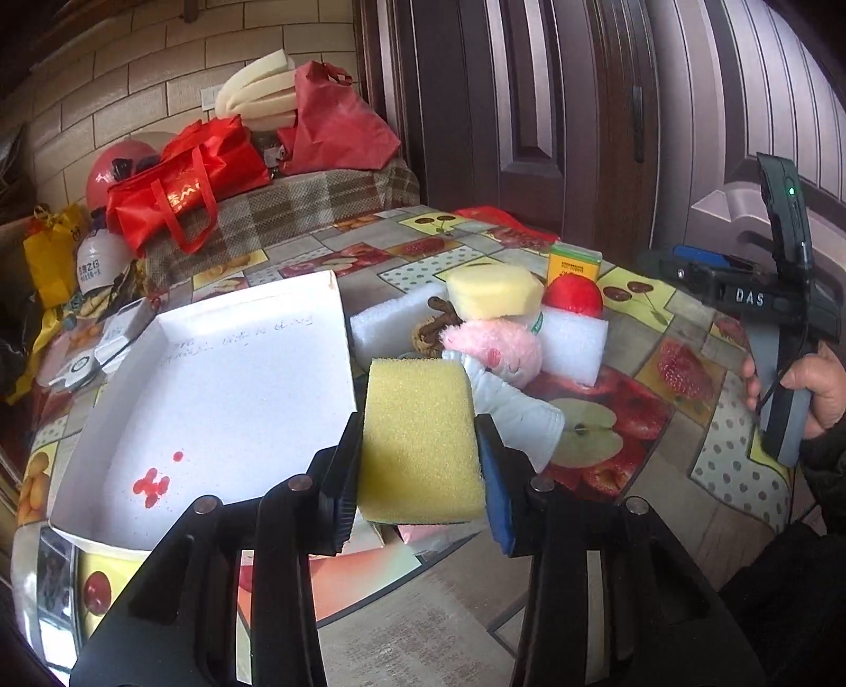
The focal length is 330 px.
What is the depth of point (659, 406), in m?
0.207
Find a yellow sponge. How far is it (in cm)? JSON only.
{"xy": [421, 473], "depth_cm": 9.6}
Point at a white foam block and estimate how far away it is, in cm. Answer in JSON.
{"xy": [571, 340], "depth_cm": 22.6}
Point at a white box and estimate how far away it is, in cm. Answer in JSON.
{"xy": [242, 380], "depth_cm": 26.9}
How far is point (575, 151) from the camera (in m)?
0.603
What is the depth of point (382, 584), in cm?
13.3
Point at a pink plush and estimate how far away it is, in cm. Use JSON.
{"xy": [503, 346], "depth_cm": 21.2}
